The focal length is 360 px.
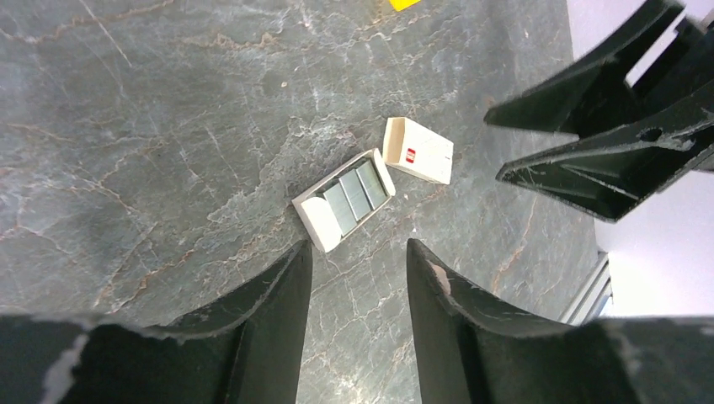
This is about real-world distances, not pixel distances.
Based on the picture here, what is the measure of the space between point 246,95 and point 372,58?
9.3cm

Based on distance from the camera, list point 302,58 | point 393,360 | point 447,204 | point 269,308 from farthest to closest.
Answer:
1. point 447,204
2. point 393,360
3. point 302,58
4. point 269,308

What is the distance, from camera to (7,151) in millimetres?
116

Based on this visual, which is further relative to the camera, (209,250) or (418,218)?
(418,218)

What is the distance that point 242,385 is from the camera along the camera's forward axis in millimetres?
64

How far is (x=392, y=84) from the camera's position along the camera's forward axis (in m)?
0.240

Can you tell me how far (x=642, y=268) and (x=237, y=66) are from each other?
0.638 meters

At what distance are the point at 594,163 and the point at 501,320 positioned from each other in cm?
18.8

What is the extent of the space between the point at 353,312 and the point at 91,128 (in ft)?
0.506

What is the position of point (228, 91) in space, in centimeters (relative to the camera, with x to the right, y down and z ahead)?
(-6.1, -5.1, 16.5)

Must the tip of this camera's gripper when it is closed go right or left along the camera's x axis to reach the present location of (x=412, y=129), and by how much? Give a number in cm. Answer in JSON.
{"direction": "right", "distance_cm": 3.3}

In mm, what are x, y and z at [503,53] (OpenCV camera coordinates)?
(136, -144, 349)

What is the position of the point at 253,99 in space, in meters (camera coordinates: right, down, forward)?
(-0.052, -0.049, 0.174)

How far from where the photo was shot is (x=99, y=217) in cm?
13.2

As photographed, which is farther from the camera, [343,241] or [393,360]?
[393,360]

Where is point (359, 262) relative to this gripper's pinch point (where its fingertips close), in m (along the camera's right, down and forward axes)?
(0.000, 0.017, 0.068)

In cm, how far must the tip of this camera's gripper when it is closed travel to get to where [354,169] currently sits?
6.1

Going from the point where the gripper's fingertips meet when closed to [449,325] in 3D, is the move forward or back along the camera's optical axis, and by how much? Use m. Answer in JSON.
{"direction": "back", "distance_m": 0.072}

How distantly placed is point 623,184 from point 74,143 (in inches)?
10.82

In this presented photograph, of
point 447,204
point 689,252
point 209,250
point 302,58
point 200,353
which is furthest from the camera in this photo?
point 689,252

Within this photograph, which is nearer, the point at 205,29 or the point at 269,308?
the point at 269,308

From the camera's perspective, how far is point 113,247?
5.30 inches

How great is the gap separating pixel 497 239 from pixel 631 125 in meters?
0.158

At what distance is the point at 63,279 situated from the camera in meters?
0.125

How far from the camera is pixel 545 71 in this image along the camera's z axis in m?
0.418

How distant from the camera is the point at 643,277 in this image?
553mm

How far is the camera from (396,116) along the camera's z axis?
0.794 ft
